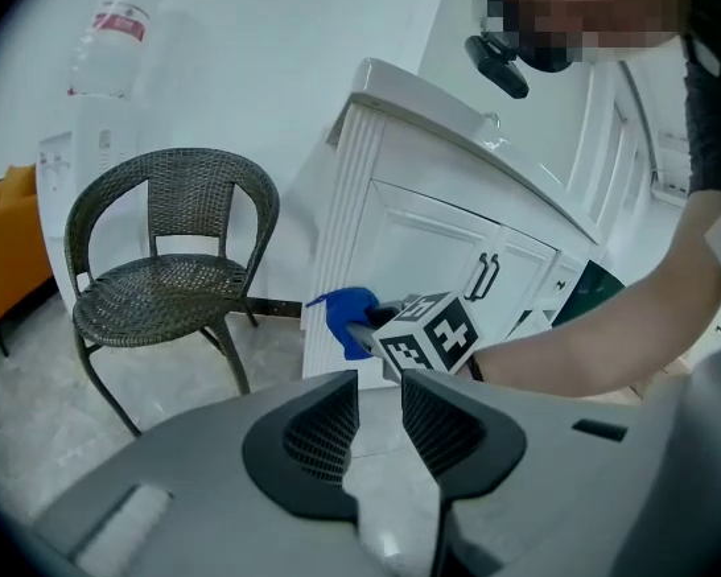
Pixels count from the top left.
camera to point 292,192 distance pls
Use a full sentence.
Point 292,192 is at a depth of 68.2 cm.
When you look at this photo, can you tell me which of the two, point 281,152 or point 519,202, is positioned farther away from the camera that took it? Use a full sentence.
Of point 281,152 and point 519,202, the one with the larger depth is point 281,152.
Point 219,226 is how far from the camera? Use a full sentence.
The range from the camera to point 219,226 is 54.2 cm.
What's the depth of point 366,115 in this frame? Use a full sentence.
From where the picture was taken, point 366,115 is about 20.4 cm away.
Could you work out the distance between point 296,334 and point 281,152? Use a full sentence.
Measured in 3D, the distance from point 296,334 to point 281,152 is 74.3 cm.
